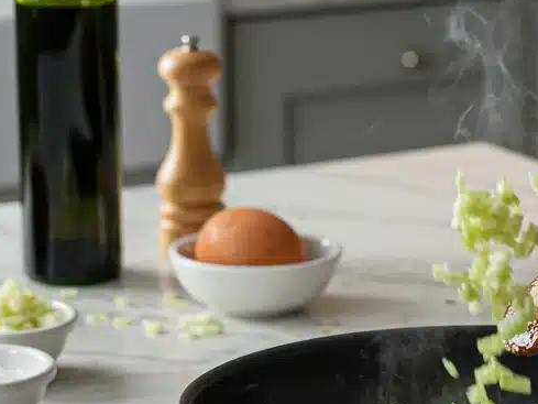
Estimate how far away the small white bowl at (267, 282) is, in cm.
155.8
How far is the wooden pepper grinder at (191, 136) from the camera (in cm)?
175.4
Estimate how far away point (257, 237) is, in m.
1.58
